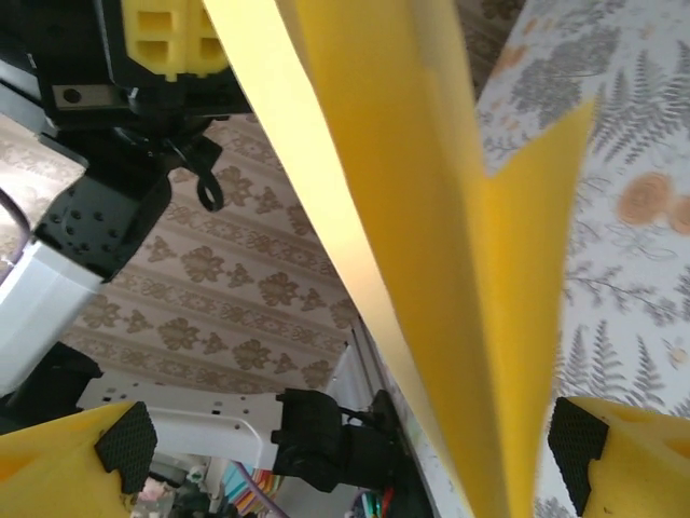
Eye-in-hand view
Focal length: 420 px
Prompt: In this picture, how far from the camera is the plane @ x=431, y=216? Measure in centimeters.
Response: ~7.3 centimeters.

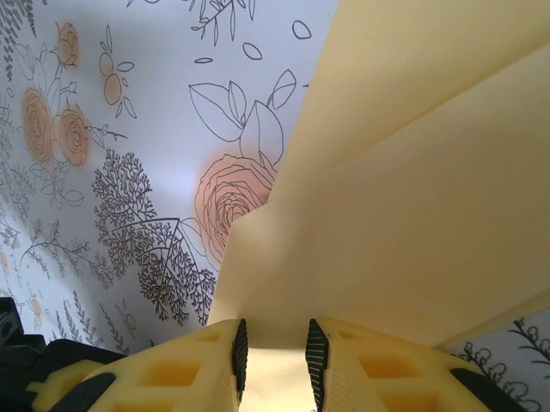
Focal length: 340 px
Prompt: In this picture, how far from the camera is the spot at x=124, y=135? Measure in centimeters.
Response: ~13.2 centimeters.

